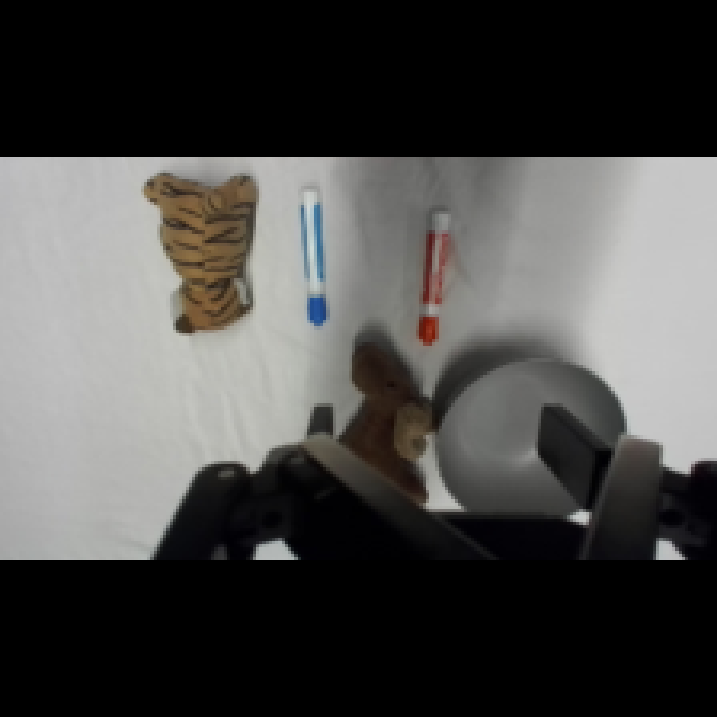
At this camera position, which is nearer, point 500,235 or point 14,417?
point 500,235

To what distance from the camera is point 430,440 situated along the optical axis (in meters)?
0.428

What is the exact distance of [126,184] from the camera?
356 millimetres

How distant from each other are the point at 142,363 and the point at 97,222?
0.463 feet

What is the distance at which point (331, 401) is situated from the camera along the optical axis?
419 millimetres

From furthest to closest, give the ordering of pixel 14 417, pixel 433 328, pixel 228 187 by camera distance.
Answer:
pixel 14 417, pixel 433 328, pixel 228 187

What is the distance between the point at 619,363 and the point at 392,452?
10.04 inches

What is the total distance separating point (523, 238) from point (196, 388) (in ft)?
1.195

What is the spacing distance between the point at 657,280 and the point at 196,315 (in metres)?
0.442

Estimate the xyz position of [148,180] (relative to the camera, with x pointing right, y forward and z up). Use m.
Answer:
(-0.180, 0.331, 0.156)

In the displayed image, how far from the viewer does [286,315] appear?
1.283 feet

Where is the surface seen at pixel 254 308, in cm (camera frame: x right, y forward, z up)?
(-10.6, 38.9, 5.5)

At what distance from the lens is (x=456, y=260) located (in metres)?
0.374

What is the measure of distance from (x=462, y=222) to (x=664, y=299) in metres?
0.217

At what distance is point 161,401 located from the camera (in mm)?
420

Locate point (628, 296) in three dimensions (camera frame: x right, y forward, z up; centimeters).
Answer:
(26.6, 38.2, 6.7)

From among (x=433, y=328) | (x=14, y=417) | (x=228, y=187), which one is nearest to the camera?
(x=228, y=187)

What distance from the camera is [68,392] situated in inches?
16.40

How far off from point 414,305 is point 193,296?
0.208m

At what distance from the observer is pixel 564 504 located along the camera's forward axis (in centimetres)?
39.9

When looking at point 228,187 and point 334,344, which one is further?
point 334,344

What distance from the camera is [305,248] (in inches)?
14.40
